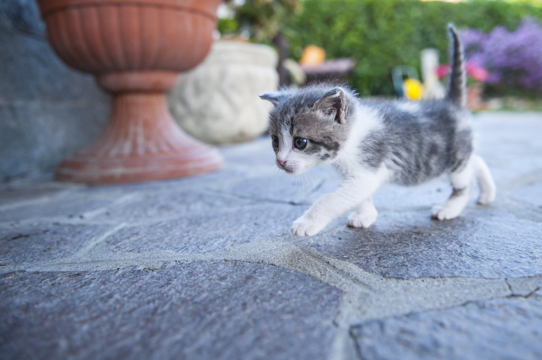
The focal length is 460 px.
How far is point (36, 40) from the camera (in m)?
0.84
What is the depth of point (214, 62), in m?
1.12
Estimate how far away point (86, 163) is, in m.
0.75
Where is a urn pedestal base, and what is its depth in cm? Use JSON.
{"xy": [139, 147], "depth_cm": 77.8}
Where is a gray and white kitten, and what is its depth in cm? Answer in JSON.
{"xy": [377, 146], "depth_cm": 44.6}
